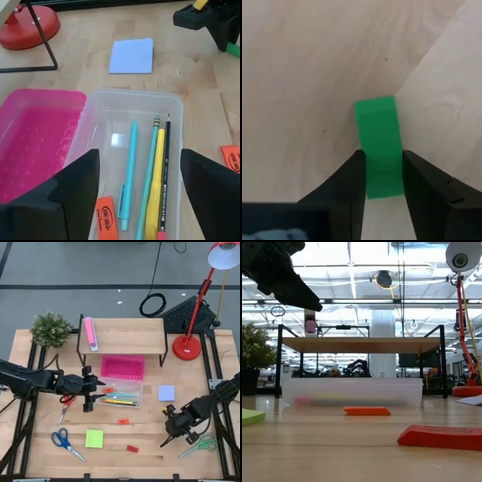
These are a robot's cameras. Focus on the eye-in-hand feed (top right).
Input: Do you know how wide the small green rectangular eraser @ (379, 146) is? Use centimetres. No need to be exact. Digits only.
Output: 2
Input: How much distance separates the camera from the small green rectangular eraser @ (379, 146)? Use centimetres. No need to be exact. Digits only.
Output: 10
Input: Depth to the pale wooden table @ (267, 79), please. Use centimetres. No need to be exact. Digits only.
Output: 11
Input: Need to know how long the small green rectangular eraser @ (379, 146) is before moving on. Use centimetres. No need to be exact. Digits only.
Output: 5
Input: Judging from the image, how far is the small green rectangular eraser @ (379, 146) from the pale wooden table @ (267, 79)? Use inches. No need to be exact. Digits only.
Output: 3
